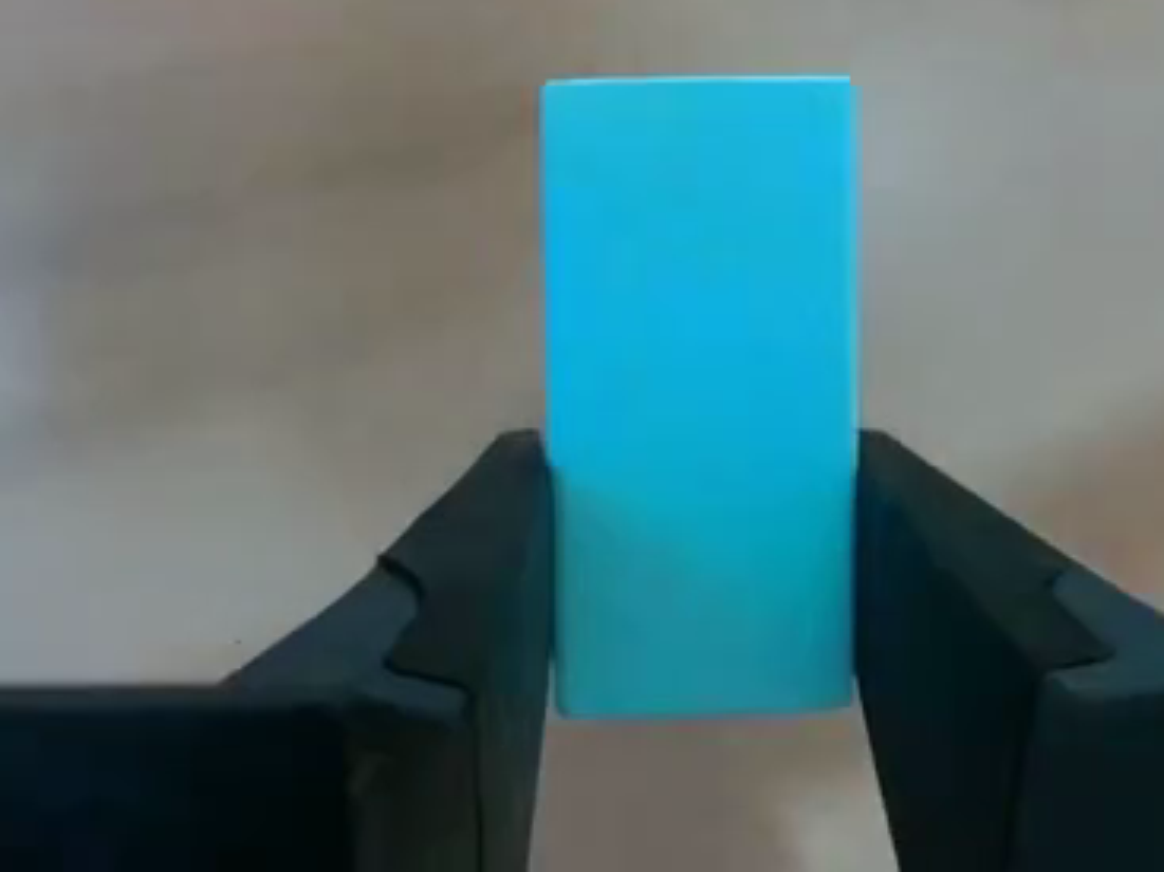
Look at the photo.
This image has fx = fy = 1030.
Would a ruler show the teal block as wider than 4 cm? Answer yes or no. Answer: No
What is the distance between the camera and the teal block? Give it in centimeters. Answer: 9.1
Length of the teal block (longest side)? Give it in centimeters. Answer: 5.7
